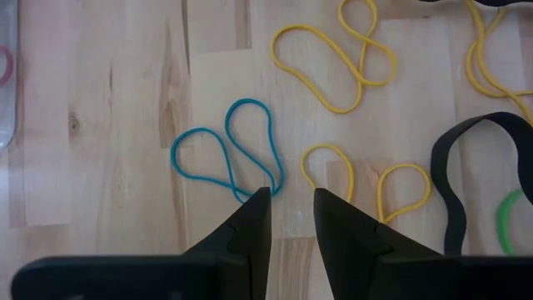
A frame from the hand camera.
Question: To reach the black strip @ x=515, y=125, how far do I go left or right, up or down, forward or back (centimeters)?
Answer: right: 14.7 cm, up: 1.3 cm, forward: 7.1 cm

